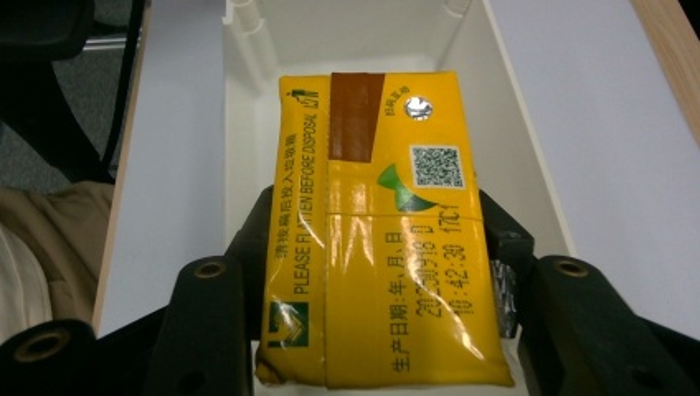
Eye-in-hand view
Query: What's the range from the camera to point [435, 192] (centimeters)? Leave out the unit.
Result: 7.9
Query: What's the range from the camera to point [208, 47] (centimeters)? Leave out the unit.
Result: 34.8
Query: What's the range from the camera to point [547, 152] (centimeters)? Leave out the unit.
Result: 30.9
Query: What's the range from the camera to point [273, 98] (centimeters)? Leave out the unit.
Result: 32.2
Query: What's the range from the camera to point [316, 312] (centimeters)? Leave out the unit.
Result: 7.0
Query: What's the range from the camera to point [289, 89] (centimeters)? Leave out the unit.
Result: 9.0
